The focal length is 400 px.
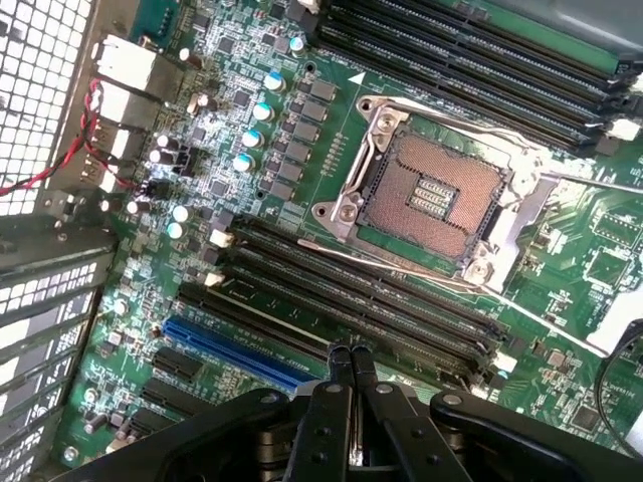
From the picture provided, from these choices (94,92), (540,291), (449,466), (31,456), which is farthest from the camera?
(31,456)

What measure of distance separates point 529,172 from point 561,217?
0.03 meters

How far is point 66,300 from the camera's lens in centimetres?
19.1

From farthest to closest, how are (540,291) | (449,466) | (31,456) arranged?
(31,456) → (540,291) → (449,466)

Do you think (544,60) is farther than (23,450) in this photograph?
No

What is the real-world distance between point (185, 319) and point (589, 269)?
0.21 metres

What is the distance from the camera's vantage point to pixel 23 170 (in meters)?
0.16

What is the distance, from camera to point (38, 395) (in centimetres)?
20.4

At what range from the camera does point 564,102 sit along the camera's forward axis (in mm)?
180

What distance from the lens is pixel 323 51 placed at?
18.9 centimetres

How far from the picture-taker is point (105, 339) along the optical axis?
0.733ft

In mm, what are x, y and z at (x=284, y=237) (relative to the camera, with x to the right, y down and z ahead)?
(-18, -4, 198)

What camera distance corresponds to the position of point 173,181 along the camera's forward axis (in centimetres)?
20.6

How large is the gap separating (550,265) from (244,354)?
160 mm

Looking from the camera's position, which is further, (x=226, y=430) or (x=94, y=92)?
(x=94, y=92)

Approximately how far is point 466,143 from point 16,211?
20.3 centimetres

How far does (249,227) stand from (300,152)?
4.5 centimetres

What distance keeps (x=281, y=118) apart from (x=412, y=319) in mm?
120

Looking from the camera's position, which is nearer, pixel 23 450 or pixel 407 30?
pixel 407 30

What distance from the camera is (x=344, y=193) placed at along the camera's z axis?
193 mm

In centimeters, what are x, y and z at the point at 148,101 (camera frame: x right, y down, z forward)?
(-8.3, -6.9, 18.9)

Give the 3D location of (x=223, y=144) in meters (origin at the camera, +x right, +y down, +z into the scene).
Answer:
(-0.049, -0.051, 0.200)

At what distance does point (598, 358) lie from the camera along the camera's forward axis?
7.67 inches
